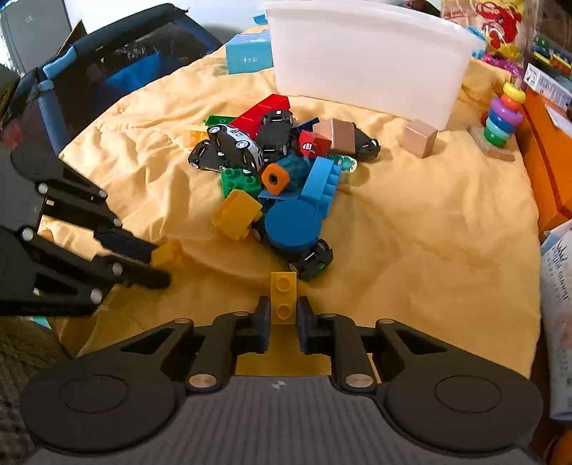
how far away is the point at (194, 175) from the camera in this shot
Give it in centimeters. It's 24.5 cm away.
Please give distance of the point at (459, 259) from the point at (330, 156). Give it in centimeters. About 14.3 cm.
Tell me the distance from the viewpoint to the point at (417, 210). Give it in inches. Looks like 8.0 in.
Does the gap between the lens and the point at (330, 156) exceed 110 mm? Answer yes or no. yes
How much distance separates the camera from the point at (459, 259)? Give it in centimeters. About 17.3 cm.
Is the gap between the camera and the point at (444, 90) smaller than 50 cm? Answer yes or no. yes
